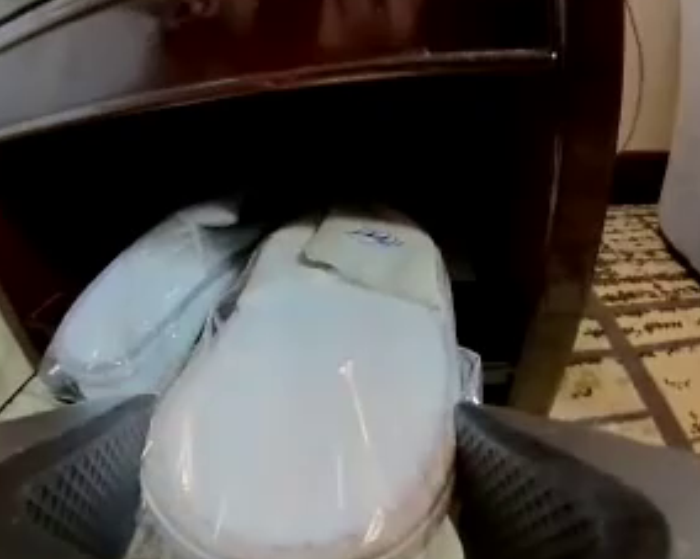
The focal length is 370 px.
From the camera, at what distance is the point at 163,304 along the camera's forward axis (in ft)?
0.83

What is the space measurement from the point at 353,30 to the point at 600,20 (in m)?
0.11

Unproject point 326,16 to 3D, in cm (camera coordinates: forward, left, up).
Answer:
(14.1, 0.8, 11.8)

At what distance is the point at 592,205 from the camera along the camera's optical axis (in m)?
0.17

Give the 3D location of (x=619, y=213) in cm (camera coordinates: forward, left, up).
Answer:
(65.4, -53.1, 11.0)

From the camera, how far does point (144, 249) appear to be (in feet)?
0.94

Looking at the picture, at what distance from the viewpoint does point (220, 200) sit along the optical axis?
0.31 meters

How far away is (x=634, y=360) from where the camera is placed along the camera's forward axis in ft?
1.21

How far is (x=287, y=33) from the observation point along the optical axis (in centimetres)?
14.7

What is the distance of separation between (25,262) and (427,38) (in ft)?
1.32

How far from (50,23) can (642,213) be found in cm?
90.6

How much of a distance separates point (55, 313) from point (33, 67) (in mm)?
249

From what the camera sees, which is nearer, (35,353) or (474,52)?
(474,52)

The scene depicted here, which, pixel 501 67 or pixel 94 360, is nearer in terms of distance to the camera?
pixel 501 67

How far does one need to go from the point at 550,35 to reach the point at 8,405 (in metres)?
0.60

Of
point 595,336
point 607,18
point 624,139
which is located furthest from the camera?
point 624,139

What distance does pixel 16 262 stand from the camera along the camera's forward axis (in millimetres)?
283

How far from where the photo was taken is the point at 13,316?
293 mm

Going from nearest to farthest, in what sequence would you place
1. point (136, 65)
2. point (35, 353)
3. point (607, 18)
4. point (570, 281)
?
point (607, 18) → point (136, 65) → point (570, 281) → point (35, 353)

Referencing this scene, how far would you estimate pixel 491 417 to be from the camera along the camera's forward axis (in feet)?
0.29

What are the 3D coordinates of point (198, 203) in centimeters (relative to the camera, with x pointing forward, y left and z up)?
(31.1, 13.6, 6.6)

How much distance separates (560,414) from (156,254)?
15.30 inches

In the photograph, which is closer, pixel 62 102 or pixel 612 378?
pixel 62 102
